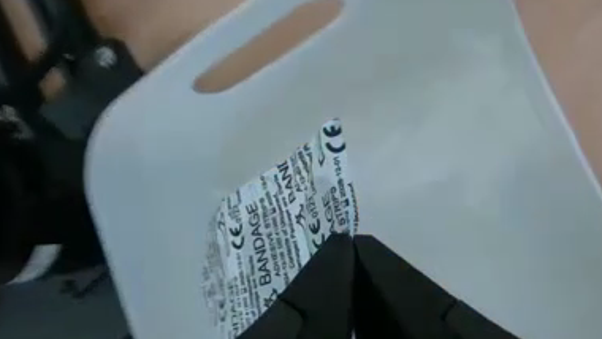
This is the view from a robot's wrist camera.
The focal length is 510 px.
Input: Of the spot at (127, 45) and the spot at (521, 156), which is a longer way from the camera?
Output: the spot at (127, 45)
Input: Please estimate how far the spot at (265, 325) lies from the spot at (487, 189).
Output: about 0.14 m
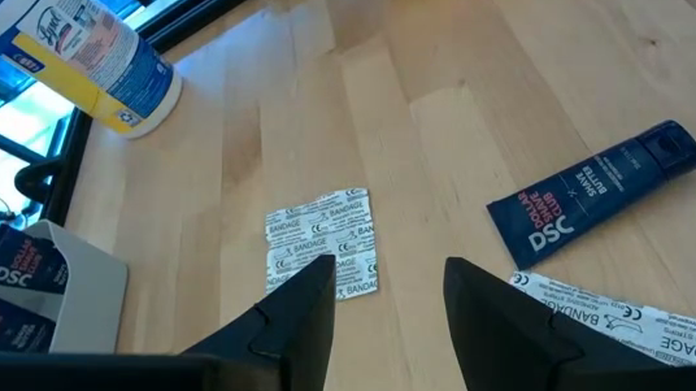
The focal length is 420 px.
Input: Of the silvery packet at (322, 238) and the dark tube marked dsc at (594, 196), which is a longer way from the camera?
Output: the silvery packet
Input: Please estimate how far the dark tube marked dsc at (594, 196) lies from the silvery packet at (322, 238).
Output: about 0.18 m
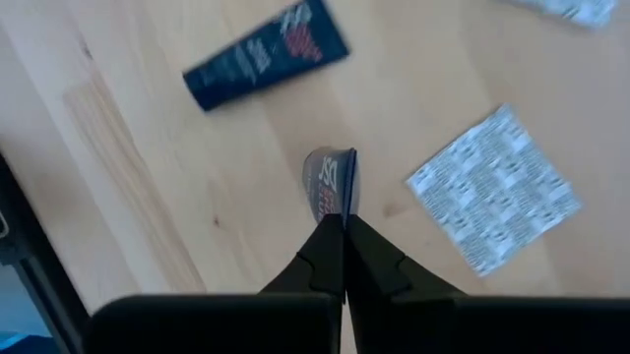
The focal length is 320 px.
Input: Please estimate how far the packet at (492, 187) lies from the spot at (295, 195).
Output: about 0.13 m
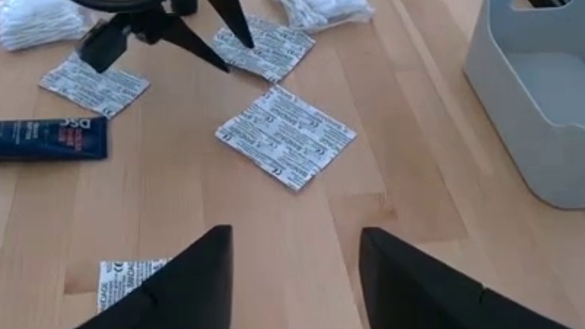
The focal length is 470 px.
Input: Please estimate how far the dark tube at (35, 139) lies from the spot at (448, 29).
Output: about 0.41 m
